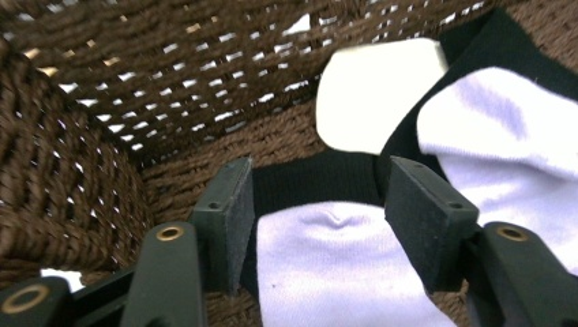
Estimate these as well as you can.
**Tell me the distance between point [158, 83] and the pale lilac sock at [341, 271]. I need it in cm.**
13.3 centimeters

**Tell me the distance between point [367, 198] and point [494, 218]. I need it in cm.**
6.5 centimeters

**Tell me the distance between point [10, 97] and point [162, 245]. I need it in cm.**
9.4 centimeters

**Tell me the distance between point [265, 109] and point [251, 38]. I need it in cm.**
5.7 centimeters

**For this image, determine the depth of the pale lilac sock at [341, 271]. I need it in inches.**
5.5 inches

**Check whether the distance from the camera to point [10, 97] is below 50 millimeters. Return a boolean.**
false

